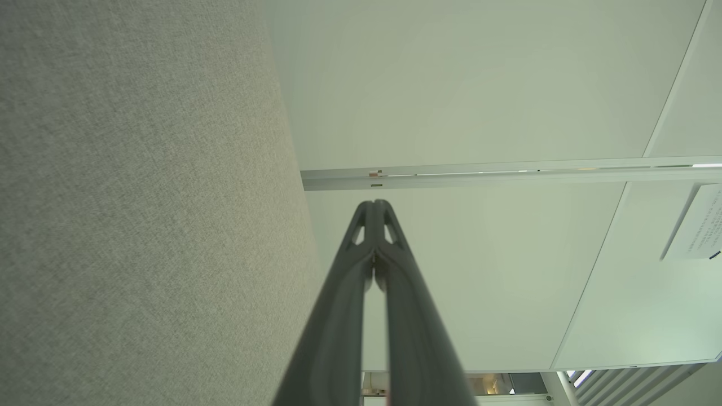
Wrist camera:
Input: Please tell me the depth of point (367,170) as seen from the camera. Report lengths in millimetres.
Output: Maybe 801mm.
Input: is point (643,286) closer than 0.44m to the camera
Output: No
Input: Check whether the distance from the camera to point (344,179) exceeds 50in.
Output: No
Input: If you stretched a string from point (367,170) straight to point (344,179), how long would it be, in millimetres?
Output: Just about 77mm.
